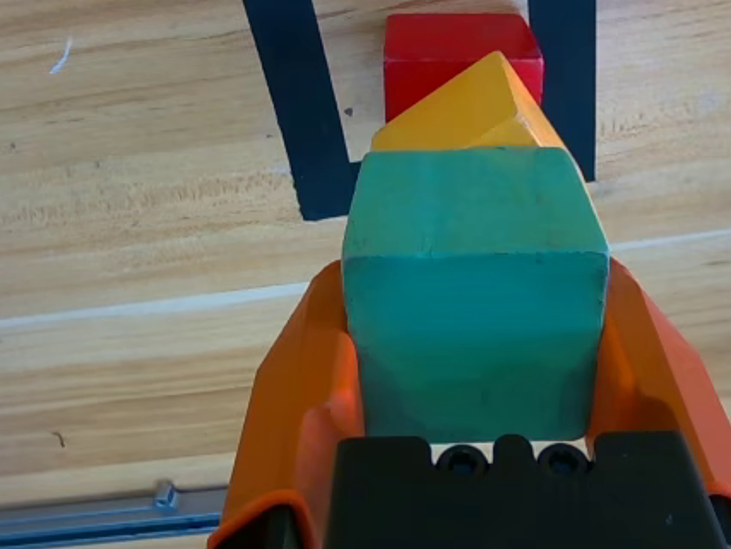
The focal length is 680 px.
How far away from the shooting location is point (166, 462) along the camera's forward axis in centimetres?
32.6

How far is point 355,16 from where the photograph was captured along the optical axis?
0.20m

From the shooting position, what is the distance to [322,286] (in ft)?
0.42

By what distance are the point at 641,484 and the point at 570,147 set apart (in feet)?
0.53

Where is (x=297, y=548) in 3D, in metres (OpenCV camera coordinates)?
(-0.009, 0.035, 0.088)

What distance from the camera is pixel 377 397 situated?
4.82 inches

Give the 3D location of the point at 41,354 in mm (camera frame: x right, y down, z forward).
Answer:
(-131, 32, 287)

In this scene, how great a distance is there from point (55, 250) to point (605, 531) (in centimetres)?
23.3

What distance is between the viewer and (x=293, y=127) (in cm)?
21.8

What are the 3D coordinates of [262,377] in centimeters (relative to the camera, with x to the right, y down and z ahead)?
(-1.6, 1.6, 11.0)

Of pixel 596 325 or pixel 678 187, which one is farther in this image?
pixel 678 187

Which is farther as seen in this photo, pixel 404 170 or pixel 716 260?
pixel 716 260

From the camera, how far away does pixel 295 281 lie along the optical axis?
0.26m

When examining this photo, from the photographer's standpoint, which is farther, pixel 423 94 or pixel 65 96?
pixel 65 96

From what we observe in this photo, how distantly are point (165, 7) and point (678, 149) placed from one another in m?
0.17

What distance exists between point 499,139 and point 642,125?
10.4cm

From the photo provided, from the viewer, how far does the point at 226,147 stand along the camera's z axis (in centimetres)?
22.4

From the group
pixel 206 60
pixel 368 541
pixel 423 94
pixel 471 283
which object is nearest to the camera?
pixel 368 541

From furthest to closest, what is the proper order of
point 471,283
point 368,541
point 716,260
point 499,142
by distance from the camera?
point 716,260
point 499,142
point 471,283
point 368,541

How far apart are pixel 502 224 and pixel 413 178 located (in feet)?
0.07

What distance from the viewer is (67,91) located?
21.5 cm

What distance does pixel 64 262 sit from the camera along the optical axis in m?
0.26

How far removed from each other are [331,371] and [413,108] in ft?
0.25
